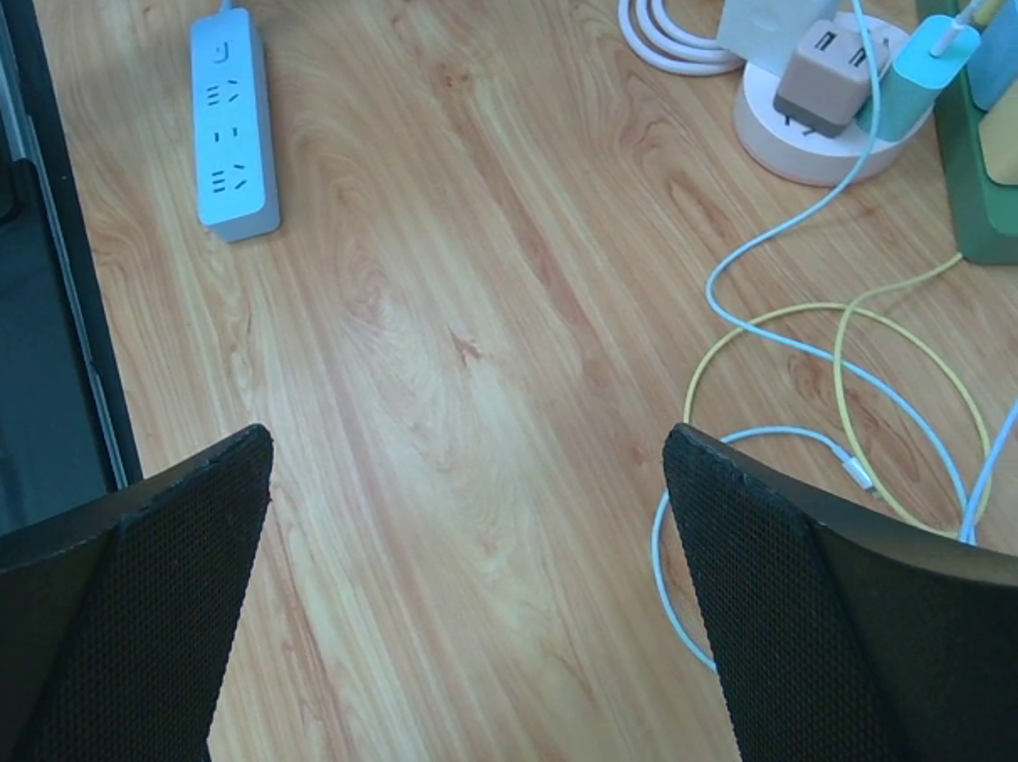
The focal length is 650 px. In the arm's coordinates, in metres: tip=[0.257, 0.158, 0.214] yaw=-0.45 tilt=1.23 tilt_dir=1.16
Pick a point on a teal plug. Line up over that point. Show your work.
Teal plug: pixel (919, 74)
Spot straight below the gripper: (519, 539)
Offset right in the image ~ 0.201 m
Offset up in the image ~ 0.204 m
Image right, in the arm's axes = (cos(yaw), sin(yaw)) = (cos(-0.45), sin(-0.45)) = (0.900, -0.435)
Image up, in the arm's axes = (-sin(yaw), cos(yaw)) = (0.435, 0.900)
Move = offset right * image right + offset up * image up = 0.201 * (0.900, -0.435) + 0.204 * (0.435, 0.900) = (0.270, 0.096) m
Goal = tip + move = (0.257, 0.158) + (0.270, 0.096) = (0.527, 0.254) m
Length of the move = sqrt(0.270**2 + 0.096**2) = 0.287 m
Lined up before the move (within 0.02 m)? 0.287 >= 0.02, so no
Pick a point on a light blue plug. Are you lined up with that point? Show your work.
Light blue plug: pixel (990, 71)
Spot straight below the gripper: (519, 539)
Offset right in the image ~ 0.249 m
Offset up in the image ~ 0.221 m
Image right, in the arm's axes = (cos(yaw), sin(yaw)) = (cos(-0.45), sin(-0.45)) = (0.900, -0.435)
Image up, in the arm's axes = (-sin(yaw), cos(yaw)) = (0.435, 0.900)
Move = offset right * image right + offset up * image up = 0.249 * (0.900, -0.435) + 0.221 * (0.435, 0.900) = (0.320, 0.091) m
Goal = tip + move = (0.257, 0.158) + (0.320, 0.091) = (0.577, 0.249) m
Length of the move = sqrt(0.320**2 + 0.091**2) = 0.333 m
Lined up (within 0.02 m)? 0.333 >= 0.02, so no
